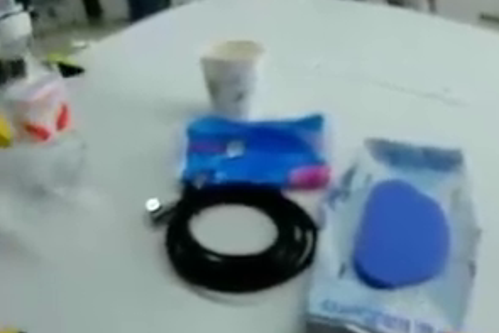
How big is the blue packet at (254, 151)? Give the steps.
Real span ≈ 12.6 cm
Endpoints: (186, 151), (323, 151)
Span in pixels = 323 - 186 = 137 px
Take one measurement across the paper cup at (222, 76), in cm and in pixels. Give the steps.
Real span ≈ 5.9 cm
Endpoints: (203, 73), (258, 82)
Span in pixels = sqrt((258 - 203)^2 + (82 - 73)^2) = 56 px
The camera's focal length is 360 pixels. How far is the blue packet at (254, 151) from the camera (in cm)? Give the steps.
Distance from the camera = focal length * real span / span in pixels = 360 * 12.6 / 137 = 33.1 cm
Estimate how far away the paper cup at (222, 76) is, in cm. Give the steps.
Distance from the camera = focal length * real span / span in pixels = 360 * 5.9 / 56 = 37.9 cm
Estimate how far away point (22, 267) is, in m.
0.265
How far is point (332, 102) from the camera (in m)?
0.424
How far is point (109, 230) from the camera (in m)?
0.292
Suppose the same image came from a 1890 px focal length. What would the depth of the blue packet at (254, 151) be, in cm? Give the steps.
Distance from the camera = focal length * real span / span in pixels = 1890 * 12.6 / 137 = 173.8 cm
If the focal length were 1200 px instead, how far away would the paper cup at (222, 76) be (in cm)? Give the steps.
Distance from the camera = focal length * real span / span in pixels = 1200 * 5.9 / 56 = 126.4 cm
